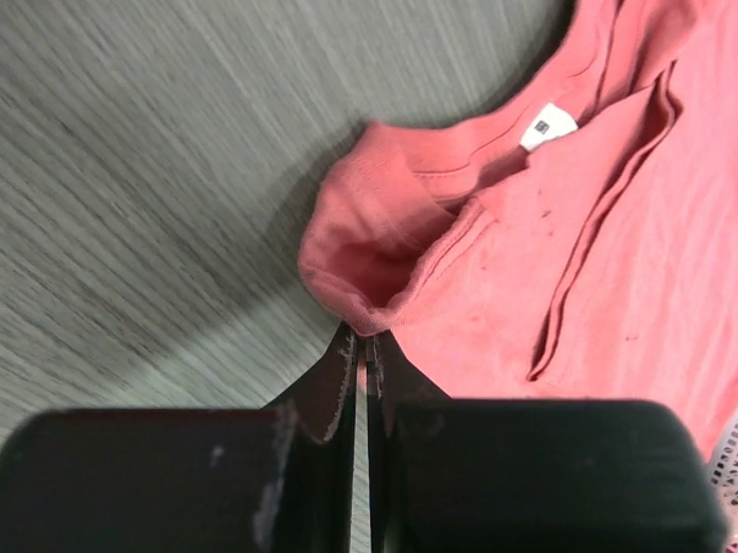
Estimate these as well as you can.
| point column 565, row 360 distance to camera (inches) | 10.4 |
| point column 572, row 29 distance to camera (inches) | 7.9 |
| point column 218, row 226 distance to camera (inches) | 5.6 |
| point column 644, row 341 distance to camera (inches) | 13.6 |
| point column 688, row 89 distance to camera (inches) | 10.8 |
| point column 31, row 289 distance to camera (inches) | 4.6 |
